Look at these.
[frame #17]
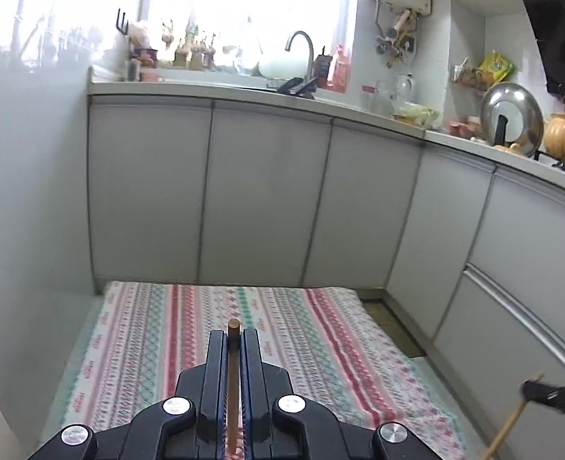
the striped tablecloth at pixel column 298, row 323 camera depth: 67.9 cm
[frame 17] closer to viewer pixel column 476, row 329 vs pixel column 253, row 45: Pixel column 476, row 329
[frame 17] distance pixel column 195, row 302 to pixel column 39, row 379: 44.4 cm
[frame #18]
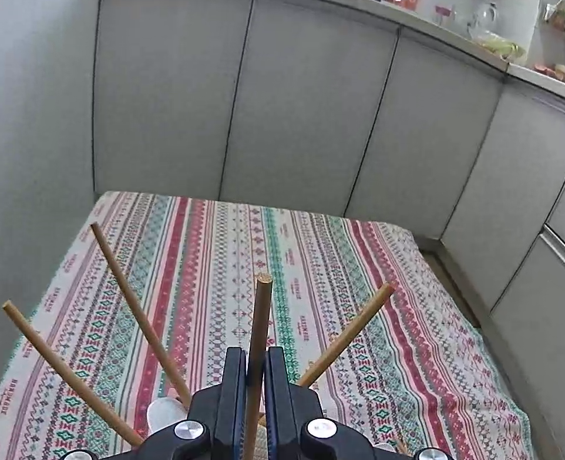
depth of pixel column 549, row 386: 66.4 cm
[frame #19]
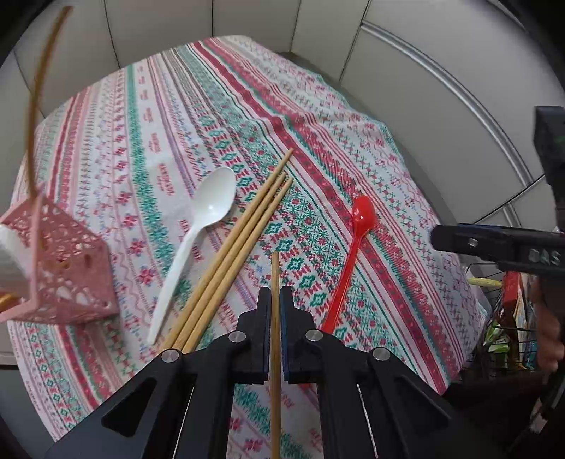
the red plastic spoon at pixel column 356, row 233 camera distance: 19.8 cm
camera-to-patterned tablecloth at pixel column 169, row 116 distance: 22.9 cm
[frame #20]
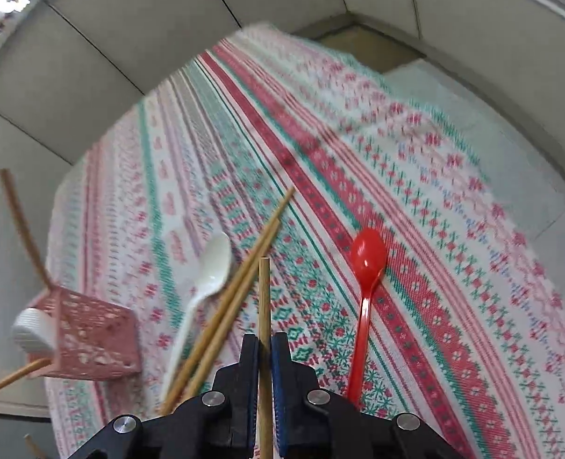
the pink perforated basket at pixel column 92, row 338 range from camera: 19.9 cm
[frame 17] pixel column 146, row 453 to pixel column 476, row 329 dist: 108.9 cm
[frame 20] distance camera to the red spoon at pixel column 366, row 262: 19.9 cm
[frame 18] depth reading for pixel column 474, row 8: 124.1 cm
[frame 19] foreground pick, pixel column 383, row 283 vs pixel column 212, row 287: Pixel column 212, row 287
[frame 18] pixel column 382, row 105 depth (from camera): 98.7 cm
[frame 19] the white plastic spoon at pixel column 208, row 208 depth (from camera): 17.7 cm
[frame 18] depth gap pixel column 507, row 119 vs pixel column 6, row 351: 42.4 cm
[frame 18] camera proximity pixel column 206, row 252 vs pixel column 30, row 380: Pixel column 30, row 380
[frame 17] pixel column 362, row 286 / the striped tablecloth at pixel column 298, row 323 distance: 78.3 cm
